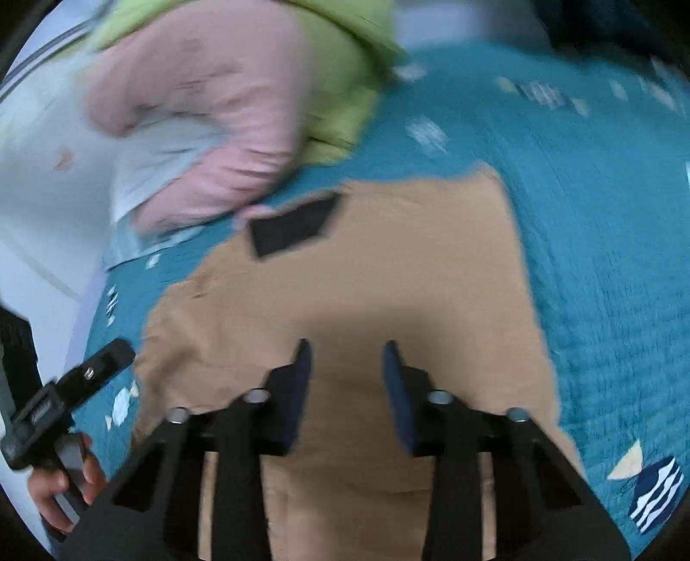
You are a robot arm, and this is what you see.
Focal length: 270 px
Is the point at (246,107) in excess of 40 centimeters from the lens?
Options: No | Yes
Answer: No
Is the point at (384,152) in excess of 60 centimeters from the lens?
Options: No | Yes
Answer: No
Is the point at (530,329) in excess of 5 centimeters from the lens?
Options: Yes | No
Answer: Yes
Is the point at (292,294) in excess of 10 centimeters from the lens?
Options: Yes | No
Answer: Yes
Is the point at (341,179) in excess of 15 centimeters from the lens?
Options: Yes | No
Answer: Yes
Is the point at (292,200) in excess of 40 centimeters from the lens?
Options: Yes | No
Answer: No
